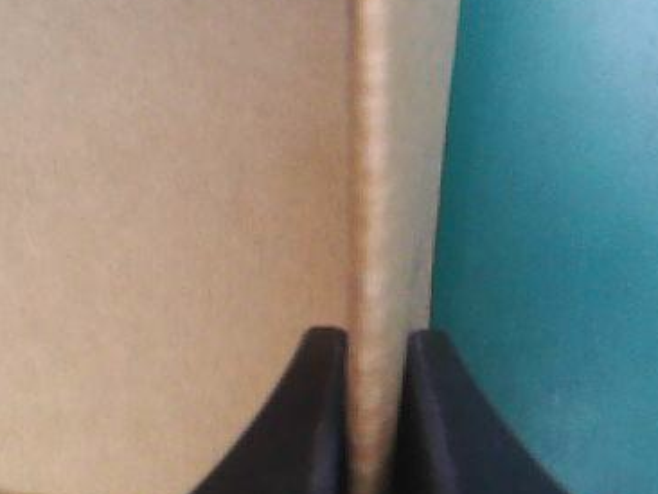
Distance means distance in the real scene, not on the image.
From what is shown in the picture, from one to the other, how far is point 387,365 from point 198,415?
0.368 ft

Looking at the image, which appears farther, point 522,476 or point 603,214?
point 603,214

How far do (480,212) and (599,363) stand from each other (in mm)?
42

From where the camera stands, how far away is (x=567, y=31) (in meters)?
0.190

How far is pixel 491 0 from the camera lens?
19.4 cm

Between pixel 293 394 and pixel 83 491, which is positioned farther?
pixel 83 491

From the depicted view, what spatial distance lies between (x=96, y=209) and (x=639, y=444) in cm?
12.8

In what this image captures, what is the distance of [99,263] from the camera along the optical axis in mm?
189

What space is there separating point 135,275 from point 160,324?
0.038 ft

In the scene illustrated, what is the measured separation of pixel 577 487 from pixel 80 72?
5.54 inches

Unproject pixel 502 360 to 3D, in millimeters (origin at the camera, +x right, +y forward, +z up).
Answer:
(40, 206, -26)

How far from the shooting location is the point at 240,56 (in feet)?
0.537

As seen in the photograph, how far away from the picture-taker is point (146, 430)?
201mm

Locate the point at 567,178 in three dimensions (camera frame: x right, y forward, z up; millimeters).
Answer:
(53, 195, 15)

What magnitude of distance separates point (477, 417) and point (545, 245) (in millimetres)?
110

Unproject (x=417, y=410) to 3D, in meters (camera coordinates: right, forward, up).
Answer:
(0.010, 0.098, -0.018)

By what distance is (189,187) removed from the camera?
0.177 m

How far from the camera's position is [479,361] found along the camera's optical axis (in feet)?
0.681

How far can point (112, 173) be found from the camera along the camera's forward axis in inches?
7.10

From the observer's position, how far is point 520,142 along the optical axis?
0.197 meters
